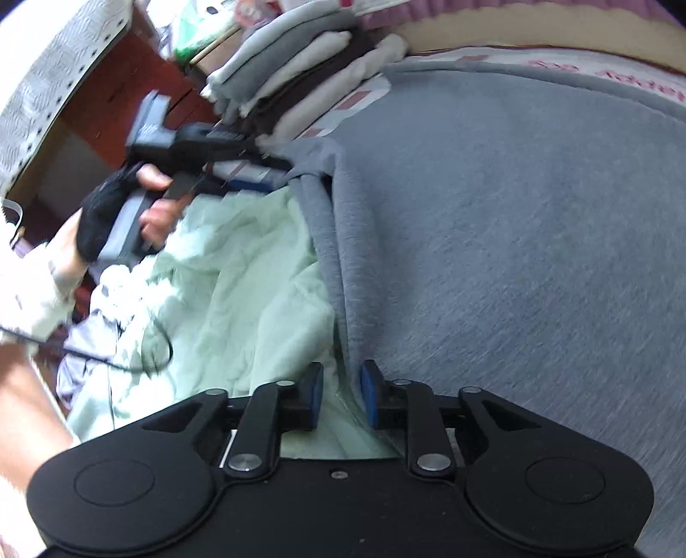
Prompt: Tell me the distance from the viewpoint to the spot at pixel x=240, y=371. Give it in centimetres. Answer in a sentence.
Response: The depth is 28.8 centimetres.

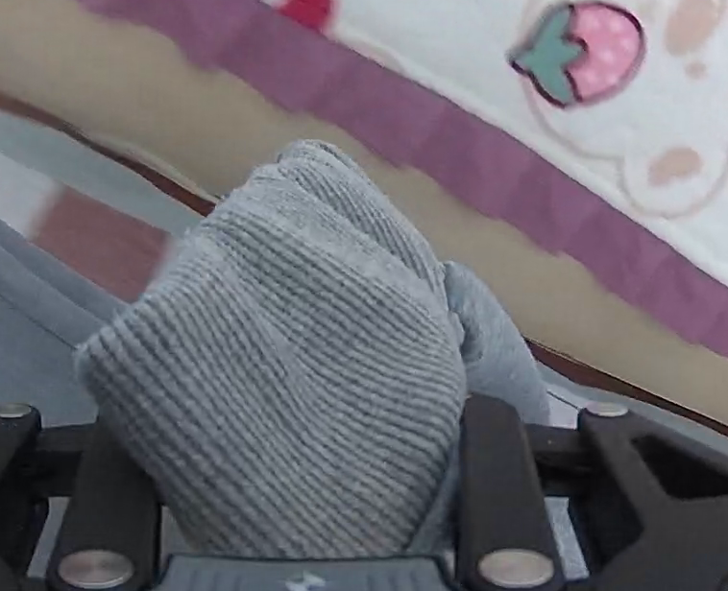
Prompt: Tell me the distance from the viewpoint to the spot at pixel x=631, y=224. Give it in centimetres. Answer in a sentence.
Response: The depth is 42.4 centimetres.

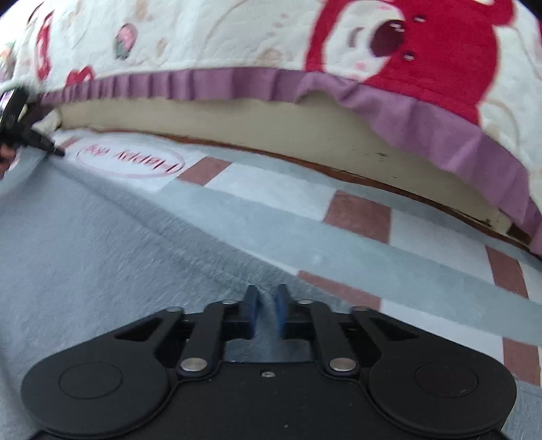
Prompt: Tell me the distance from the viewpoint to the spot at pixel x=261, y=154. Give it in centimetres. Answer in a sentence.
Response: The depth is 33.4 centimetres.

